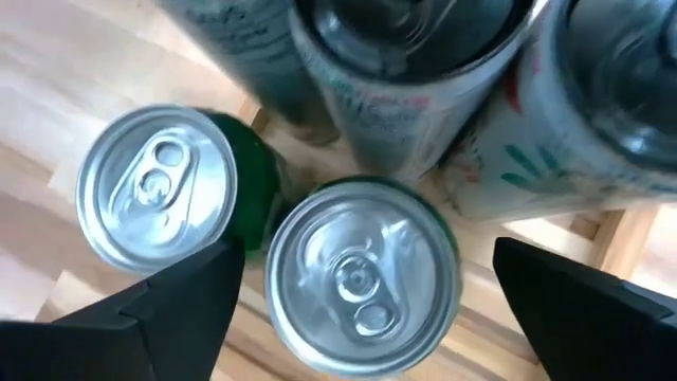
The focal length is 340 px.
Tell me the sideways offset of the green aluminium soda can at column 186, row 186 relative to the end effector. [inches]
Probably 2.3 inches to the left.
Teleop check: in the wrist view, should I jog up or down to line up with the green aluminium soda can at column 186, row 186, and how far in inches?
That's 0.8 inches up, gripper frame.
